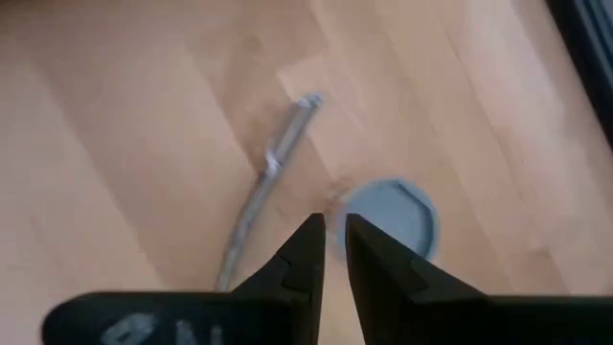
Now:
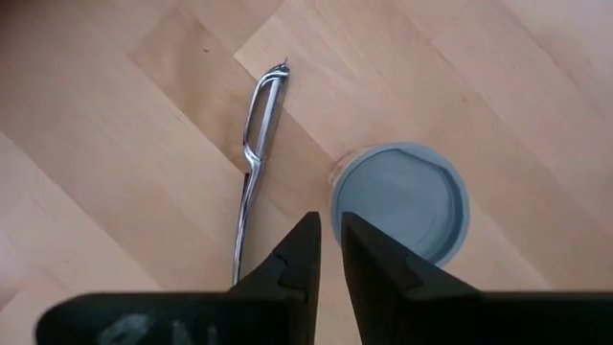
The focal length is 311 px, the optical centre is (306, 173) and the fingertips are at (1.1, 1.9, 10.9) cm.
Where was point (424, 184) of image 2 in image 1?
[404, 212]
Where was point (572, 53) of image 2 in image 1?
[514, 148]
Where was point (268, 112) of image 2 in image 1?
[295, 129]
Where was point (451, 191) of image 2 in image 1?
[428, 222]
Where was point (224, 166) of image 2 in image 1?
[242, 161]
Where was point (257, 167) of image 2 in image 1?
[273, 169]
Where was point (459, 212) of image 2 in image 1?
[430, 238]
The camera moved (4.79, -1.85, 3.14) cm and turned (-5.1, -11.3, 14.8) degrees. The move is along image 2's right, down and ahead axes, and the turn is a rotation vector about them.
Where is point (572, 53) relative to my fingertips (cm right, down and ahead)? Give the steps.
In image 1: (514, 148)
Lens distortion: small
Corrected for the turn = (514, 148) rotated by (5.1, 11.3, -14.8) degrees = (602, 41)
Parallax in x = 602 - 572 = 30 px
Pixels from centre = 602 - 306 = 296 px
Depth = (focal length * move right - pixels from centre * move ahead) / parallax = (311 * 4.79 - 296 * 3.14) / 30 = (1489.69 - 929.44) / 30 = 560.25 / 30 = 18.7 cm
Right of the camera ≈ 16.2 cm
Down from the camera ≈ -7.3 cm
Offset = (right, down, depth) - fingertips = (16.2, -7.3, 18.7) - (1.1, 1.9, 10.9) = (15.1, -9.2, 7.8) cm
Between the fingers? no
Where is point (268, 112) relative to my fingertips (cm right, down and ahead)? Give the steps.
In image 1: (295, 129)
Lens distortion: small
Corrected for the turn = (295, 129) rotated by (5.1, 11.3, -14.8) degrees = (342, 96)
Parallax in x = 342 - 268 = 74 px
Pixels from centre = 342 - 306 = 36 px
Depth = (focal length * move right - pixels from centre * move ahead) / parallax = (311 * 4.79 - 36 * 3.14) / 74 = (1489.69 - 113.04) / 74 = 1376.65 / 74 = 18.6 cm
Right of the camera = (x - centre x) * depth / focal length = (268 - 306) * 18.6 / 311 = -2.3 cm
Down from the camera = (y - centre y) * depth / focal length = (112 - 173) * 18.6 / 311 = -3.6 cm
Offset = (right, down, depth) - fingertips = (-2.3, -3.6, 18.6) - (1.1, 1.9, 10.9) = (-3.4, -5.5, 7.7) cm
Between the fingers? no
